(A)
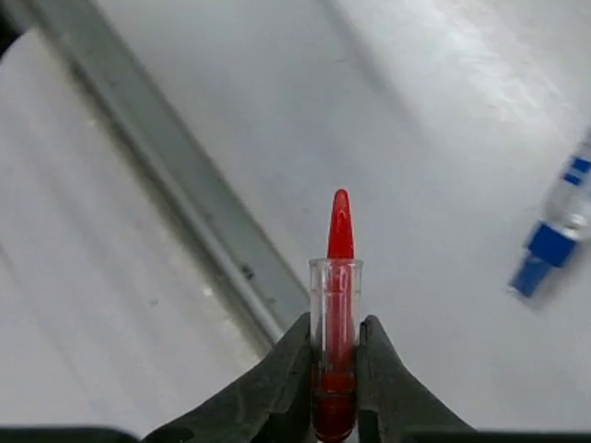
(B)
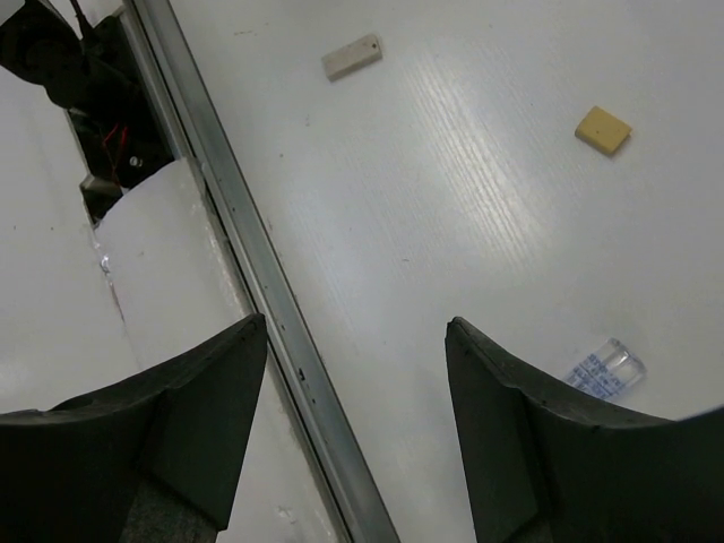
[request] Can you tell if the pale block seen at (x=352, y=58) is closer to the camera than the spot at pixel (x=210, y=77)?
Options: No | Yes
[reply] Yes
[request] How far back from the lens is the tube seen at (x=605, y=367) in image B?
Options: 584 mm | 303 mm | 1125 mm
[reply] 303 mm
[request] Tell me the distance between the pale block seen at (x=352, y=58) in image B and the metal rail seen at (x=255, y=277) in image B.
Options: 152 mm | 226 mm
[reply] 226 mm
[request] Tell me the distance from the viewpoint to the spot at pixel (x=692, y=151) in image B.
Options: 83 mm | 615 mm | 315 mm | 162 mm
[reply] 315 mm
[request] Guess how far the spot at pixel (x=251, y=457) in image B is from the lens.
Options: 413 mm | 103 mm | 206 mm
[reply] 413 mm
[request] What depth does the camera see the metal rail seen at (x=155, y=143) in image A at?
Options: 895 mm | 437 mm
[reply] 437 mm
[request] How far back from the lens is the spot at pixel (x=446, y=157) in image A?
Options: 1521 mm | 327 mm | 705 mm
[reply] 327 mm
